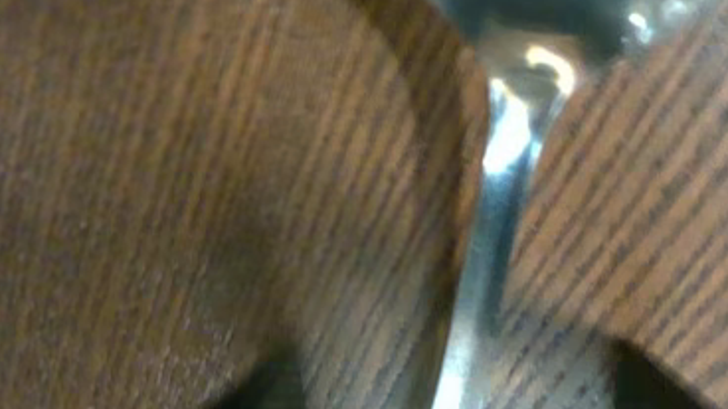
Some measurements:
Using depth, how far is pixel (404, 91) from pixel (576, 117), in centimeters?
Approximately 2.1 centimeters.

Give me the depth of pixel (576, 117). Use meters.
0.076 meters, roughly.

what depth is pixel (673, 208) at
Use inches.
Somewhere near 3.1 inches.

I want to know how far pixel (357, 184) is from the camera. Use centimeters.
8.5 centimeters.

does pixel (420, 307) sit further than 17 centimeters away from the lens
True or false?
False

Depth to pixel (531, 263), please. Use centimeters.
Approximately 8.7 centimeters.

